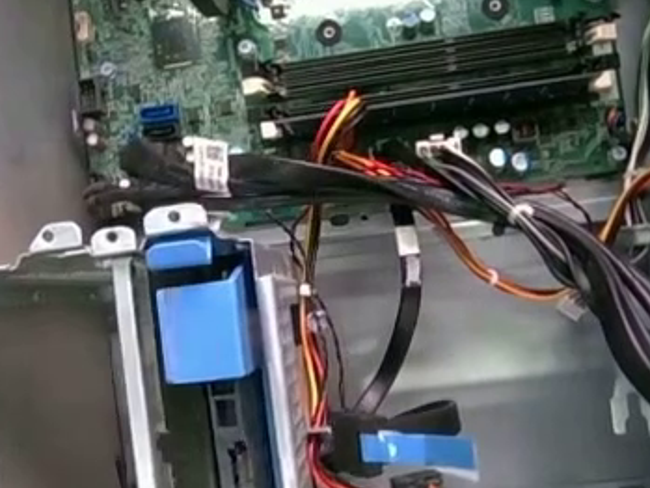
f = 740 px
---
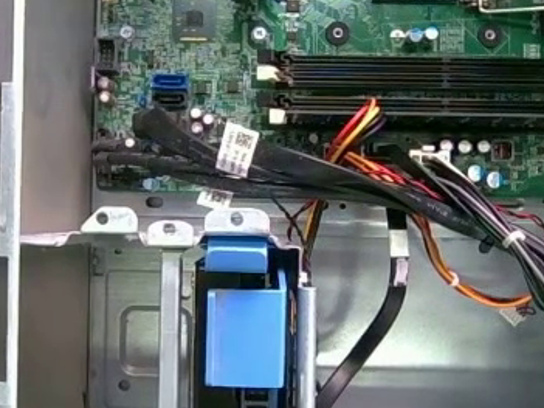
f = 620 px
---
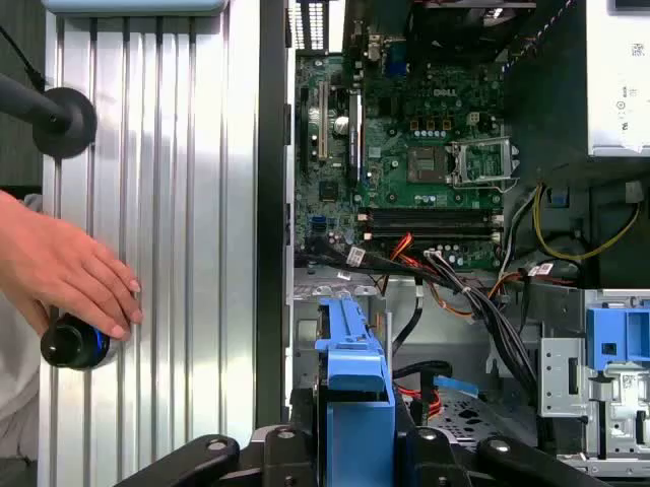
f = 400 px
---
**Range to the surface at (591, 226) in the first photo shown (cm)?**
Measured from the camera, the surface at (591, 226) in the first photo shown is 30.8cm away.

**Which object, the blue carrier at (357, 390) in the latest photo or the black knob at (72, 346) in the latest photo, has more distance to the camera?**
Comparing the blue carrier at (357, 390) in the latest photo with the black knob at (72, 346) in the latest photo, the object at greater depth is the black knob.

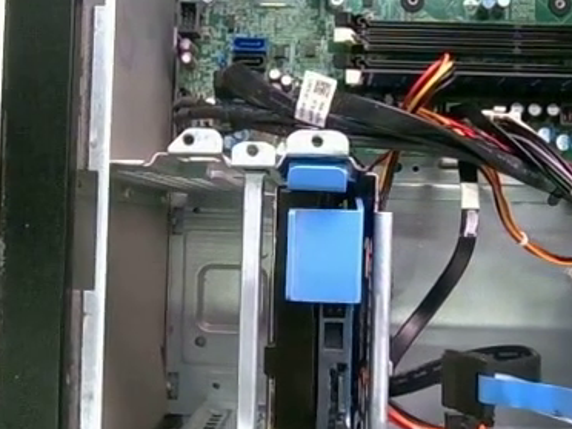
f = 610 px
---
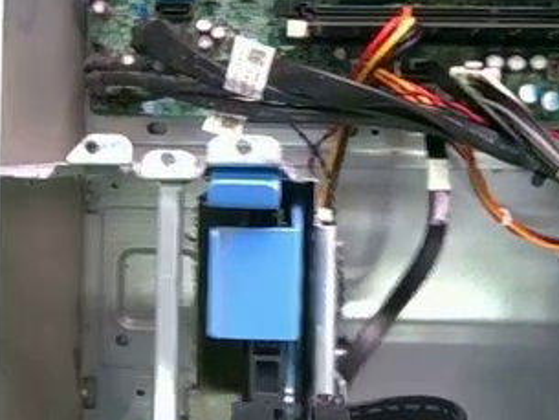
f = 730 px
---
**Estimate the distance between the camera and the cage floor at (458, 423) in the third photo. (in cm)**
The z-distance from the camera to the cage floor at (458, 423) in the third photo is 39.7cm.

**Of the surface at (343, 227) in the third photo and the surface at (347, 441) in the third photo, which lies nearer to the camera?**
From the camera's viewpoint, the closer of the surface at (343, 227) in the third photo and the surface at (347, 441) in the third photo is the surface at (347, 441) in the third photo.

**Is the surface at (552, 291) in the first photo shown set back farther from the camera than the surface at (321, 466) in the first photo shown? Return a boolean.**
True

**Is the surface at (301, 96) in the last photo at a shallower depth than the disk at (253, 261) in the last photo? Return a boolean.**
False

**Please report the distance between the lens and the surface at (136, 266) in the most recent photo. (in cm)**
The range from the camera to the surface at (136, 266) in the most recent photo is 32.7cm.

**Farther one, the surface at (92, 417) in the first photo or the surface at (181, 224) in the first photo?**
Out of the surface at (92, 417) in the first photo and the surface at (181, 224) in the first photo, the one further from the camera is the surface at (92, 417) in the first photo.

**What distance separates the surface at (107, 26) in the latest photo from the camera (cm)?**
The surface at (107, 26) in the latest photo appears at a camera distance of 30.4cm.

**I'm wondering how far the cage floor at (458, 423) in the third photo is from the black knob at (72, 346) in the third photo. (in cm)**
The 3D distance between the black knob at (72, 346) in the third photo and the cage floor at (458, 423) in the third photo comes to 40.4cm.

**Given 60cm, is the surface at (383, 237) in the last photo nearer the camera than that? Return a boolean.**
True

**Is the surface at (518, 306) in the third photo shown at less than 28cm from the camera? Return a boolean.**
False

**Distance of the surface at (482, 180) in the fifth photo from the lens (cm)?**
The surface at (482, 180) in the fifth photo sits 29.5cm from the camera.

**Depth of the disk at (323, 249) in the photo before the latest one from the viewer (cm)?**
From where the picture was taken, the disk at (323, 249) in the photo before the latest one is about 17.0cm away.

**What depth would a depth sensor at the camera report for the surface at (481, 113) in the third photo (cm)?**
In camera coordinates, the surface at (481, 113) in the third photo has a depth of 45.5cm.

